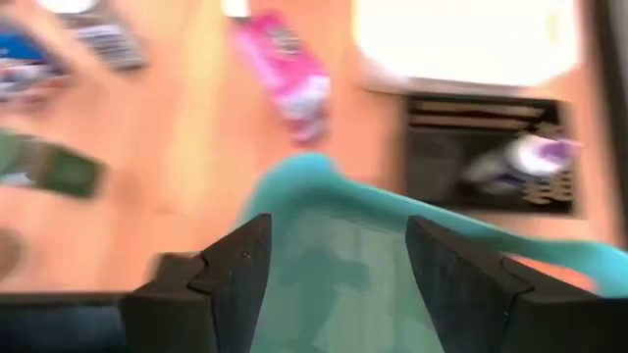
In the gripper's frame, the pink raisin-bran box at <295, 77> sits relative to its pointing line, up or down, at 4.1 centimeters up.
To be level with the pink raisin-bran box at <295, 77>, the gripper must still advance 14.0 centimeters.
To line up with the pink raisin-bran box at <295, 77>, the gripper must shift left.
